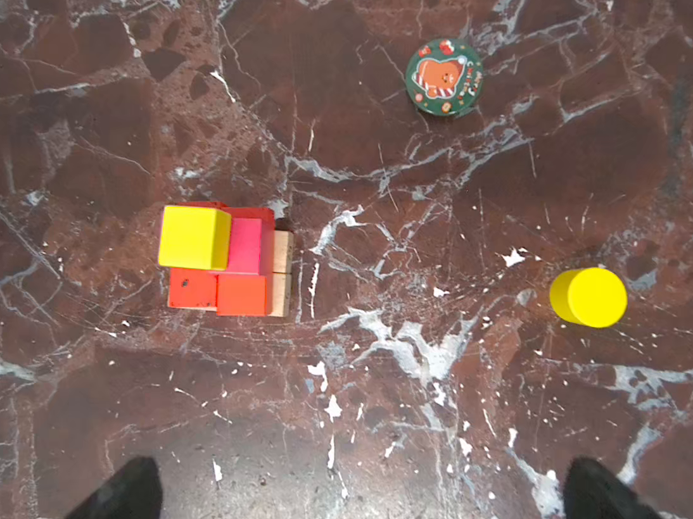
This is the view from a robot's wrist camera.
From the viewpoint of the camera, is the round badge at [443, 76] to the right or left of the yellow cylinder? left
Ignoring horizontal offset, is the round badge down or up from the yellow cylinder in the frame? up
